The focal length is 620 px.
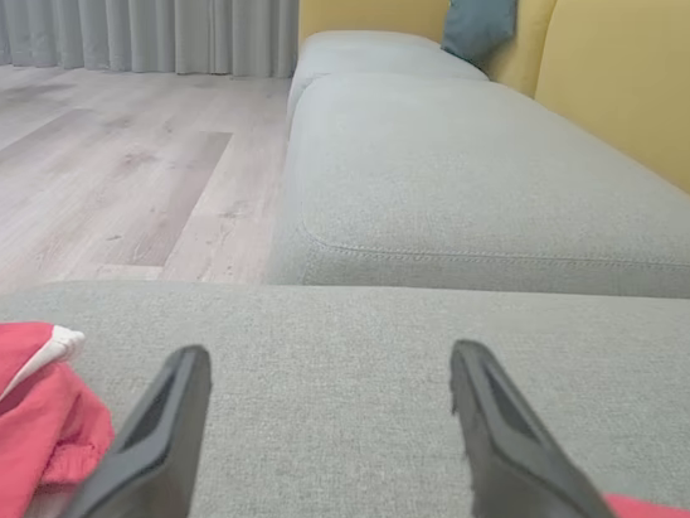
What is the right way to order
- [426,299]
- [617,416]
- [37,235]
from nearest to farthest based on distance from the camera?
[617,416]
[426,299]
[37,235]

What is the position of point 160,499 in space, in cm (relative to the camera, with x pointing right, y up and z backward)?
(-2.4, -3.1, -7.6)

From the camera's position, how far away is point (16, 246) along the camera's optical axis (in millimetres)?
1382

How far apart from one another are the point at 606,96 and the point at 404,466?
3.765ft

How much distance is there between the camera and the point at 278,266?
71.2 centimetres

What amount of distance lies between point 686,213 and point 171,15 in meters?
3.453

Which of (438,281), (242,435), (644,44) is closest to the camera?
(242,435)

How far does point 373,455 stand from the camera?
0.957 feet

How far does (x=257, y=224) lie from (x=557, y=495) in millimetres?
1551

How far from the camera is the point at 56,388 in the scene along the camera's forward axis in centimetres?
25.8

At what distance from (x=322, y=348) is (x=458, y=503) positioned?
14.3cm

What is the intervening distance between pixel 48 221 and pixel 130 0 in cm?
250.8

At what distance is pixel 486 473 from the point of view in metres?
0.081

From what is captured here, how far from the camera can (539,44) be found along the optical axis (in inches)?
65.38

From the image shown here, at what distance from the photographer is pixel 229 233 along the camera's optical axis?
1523mm

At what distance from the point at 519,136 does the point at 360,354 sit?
2.412ft

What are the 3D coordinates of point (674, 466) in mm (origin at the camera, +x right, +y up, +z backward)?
(160, -101, -294)

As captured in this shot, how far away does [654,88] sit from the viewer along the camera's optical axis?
1.065m

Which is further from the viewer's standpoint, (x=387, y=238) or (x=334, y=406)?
(x=387, y=238)

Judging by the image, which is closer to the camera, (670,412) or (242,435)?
(242,435)

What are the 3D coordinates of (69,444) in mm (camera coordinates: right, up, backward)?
(-118, -79, -254)

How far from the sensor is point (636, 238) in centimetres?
68.5

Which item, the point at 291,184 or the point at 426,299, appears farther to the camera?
the point at 291,184
